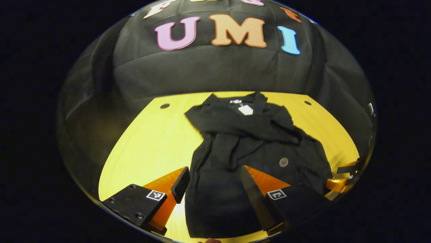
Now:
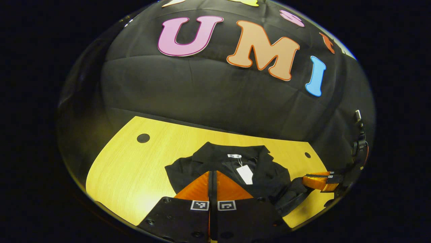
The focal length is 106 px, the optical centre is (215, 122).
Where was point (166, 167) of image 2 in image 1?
[185, 113]
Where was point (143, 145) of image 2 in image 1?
[165, 110]
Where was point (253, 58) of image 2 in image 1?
[230, 37]
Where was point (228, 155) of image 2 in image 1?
[231, 101]
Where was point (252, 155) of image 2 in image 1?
[250, 99]
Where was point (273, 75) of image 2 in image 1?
[250, 45]
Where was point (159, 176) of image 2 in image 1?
[181, 119]
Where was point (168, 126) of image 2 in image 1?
[183, 96]
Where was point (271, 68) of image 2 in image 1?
[247, 40]
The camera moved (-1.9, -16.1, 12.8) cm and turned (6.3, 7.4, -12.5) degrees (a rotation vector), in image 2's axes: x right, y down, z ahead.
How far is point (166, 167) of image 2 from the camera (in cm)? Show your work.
Match in image 1: (185, 113)
Lens distortion: too large to triangulate
Depth ≈ 23.6 cm
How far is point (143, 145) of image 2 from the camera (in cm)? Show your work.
Match in image 1: (165, 110)
Lens distortion: too large to triangulate
Depth ≈ 28.7 cm
